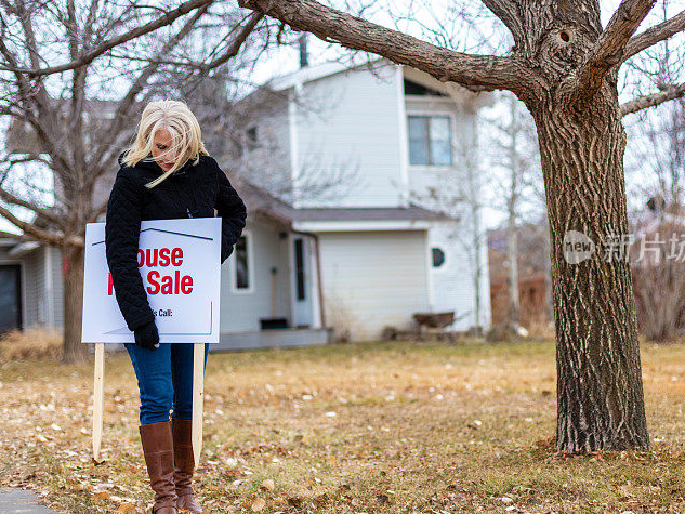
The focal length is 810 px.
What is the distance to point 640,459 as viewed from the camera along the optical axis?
5.08m

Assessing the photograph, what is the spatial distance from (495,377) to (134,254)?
28.4ft

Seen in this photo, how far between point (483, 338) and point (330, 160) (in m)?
6.04

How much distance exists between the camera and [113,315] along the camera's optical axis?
433 centimetres

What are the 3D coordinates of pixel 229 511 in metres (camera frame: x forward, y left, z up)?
(4.54, 0.62, -1.41)

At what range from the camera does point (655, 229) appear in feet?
60.6

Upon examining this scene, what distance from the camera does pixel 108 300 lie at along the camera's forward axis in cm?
433

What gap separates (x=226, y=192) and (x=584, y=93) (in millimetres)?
2417

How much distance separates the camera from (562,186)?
17.8 feet

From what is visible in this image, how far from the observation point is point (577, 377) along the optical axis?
534 centimetres

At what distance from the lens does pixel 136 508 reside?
448 centimetres

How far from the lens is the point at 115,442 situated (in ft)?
22.3

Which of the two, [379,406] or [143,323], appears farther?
[379,406]

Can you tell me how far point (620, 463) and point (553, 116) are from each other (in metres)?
2.28

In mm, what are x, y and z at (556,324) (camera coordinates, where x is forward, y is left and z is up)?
(5533, -1476, -462)

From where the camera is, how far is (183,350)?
169 inches

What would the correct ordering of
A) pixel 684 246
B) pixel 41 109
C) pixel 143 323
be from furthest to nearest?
1. pixel 684 246
2. pixel 41 109
3. pixel 143 323

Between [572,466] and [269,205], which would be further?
[269,205]

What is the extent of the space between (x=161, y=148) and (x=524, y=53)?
2627 millimetres

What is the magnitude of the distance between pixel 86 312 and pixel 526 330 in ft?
58.2

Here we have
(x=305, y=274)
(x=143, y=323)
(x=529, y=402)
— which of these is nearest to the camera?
(x=143, y=323)

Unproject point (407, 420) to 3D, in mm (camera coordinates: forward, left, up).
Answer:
(8128, -653, -1640)

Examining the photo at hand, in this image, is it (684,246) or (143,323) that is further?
(684,246)
